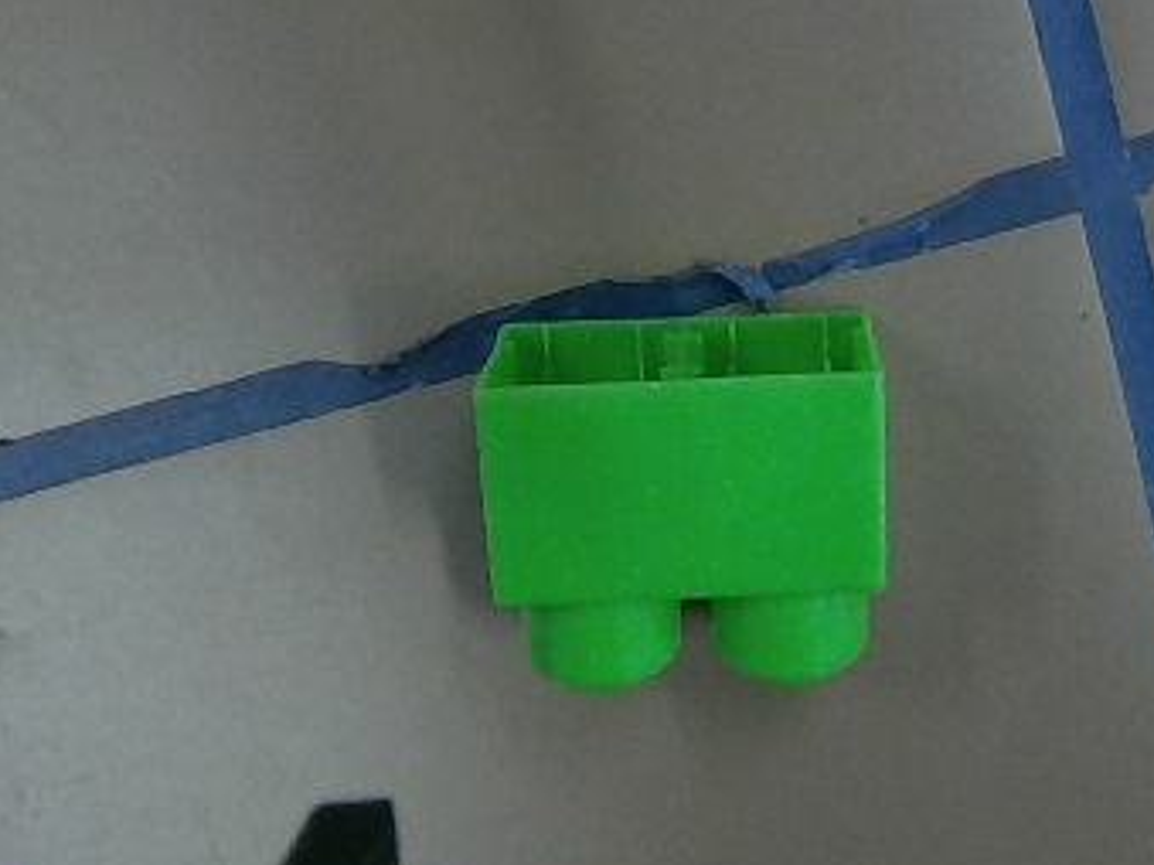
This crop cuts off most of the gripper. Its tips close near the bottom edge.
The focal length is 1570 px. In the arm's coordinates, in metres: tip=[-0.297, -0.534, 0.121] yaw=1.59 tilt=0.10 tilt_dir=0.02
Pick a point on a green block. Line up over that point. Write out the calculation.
Green block: pixel (679, 502)
Spot straight below the gripper: (835, 531)
Gap right in the picture ≈ -0.025 m
Gap up in the picture ≈ 0.004 m
Picture right, in the arm's axes = (cos(yaw), sin(yaw)) = (cos(1.59), sin(1.59)) = (-0.019, 1.000)
Picture up, in the arm's axes = (-sin(yaw), cos(yaw)) = (-1.000, -0.019)
Move = gap right * picture right + gap up * picture up = -0.025 * (-0.019, 1.000) + 0.004 * (-1.000, -0.019) = (-0.004, -0.025) m
Target = tip + move = (-0.297, -0.534) + (-0.004, -0.025) = (-0.301, -0.559) m
Distance to move = sqrt((-0.004)^2 + (-0.025)^2) = 0.025 m
Lined up before the move (within 0.02 m)? 0.025 >= 0.02, so no
